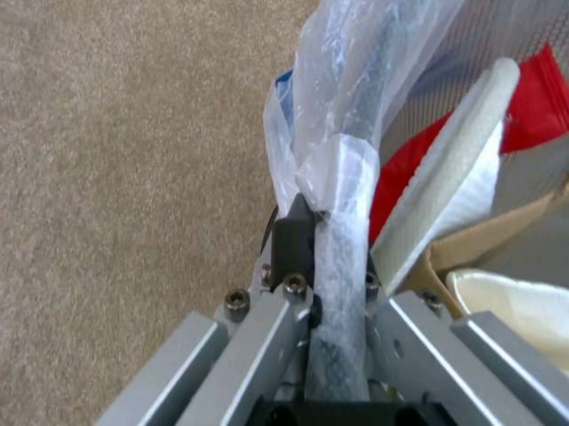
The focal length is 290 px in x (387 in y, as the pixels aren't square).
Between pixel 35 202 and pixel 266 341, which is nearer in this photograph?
pixel 266 341

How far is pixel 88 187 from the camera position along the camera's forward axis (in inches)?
13.21

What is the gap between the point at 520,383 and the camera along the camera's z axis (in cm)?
6.8

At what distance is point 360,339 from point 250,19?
15.69 inches

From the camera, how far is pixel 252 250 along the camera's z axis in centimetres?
35.6

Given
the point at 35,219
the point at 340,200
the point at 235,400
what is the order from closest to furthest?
the point at 235,400
the point at 340,200
the point at 35,219

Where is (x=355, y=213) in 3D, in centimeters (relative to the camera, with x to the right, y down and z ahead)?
(2.7, 0.0, 10.9)

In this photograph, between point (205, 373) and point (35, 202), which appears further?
point (35, 202)

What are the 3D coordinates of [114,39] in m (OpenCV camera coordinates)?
(-0.221, -0.173, 0.374)

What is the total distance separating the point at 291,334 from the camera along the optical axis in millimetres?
93

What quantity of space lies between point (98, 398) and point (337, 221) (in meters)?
0.32

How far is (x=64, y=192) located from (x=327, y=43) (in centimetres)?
33.9

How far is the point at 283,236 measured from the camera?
11.7cm

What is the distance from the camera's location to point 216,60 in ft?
1.28

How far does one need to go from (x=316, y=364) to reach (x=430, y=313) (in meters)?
0.04

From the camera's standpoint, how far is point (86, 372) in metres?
0.30

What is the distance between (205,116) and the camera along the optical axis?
1.232 feet

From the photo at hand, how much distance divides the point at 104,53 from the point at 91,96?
0.05m

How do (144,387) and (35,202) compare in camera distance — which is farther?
(35,202)

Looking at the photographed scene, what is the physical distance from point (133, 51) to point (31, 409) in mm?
326

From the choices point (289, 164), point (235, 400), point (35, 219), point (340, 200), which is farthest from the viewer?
point (35, 219)

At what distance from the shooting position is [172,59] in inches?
15.04

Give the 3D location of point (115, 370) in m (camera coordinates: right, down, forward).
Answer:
(-0.180, 0.126, 0.305)
